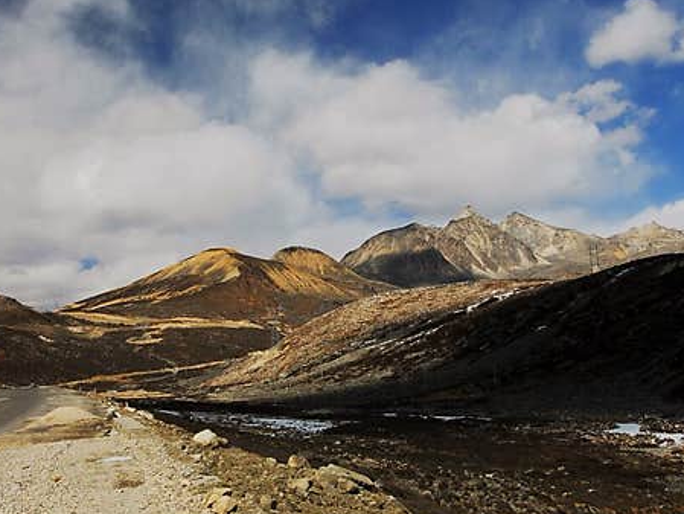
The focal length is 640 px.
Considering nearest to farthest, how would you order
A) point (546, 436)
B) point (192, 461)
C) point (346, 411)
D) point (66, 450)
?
point (192, 461) < point (66, 450) < point (546, 436) < point (346, 411)

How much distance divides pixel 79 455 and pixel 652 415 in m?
44.7

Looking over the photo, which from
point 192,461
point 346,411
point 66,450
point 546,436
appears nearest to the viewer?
point 192,461

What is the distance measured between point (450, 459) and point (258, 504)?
1982 cm

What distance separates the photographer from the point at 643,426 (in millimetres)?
44254

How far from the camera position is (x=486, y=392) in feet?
230

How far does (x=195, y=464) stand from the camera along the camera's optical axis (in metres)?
18.6

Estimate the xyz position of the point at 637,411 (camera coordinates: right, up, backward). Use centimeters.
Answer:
(2567, -1348, -5288)

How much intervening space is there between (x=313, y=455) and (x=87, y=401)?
89.9 ft

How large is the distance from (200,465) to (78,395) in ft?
151

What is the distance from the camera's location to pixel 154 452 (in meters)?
21.7

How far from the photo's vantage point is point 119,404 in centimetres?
5179

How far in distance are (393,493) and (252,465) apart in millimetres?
4160

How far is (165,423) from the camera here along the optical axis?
34.4m

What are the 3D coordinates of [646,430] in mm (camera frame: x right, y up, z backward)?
(21083, -12096, -41895)

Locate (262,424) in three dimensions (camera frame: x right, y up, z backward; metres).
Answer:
(-6.13, -13.35, -49.37)

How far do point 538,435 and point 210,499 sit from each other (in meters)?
32.8

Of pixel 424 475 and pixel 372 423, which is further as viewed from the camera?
pixel 372 423

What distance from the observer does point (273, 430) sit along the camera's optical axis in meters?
44.0

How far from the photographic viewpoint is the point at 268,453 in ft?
89.4

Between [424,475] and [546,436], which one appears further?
[546,436]

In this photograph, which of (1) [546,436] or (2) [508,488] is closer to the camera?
(2) [508,488]

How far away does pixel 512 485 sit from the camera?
2444 cm
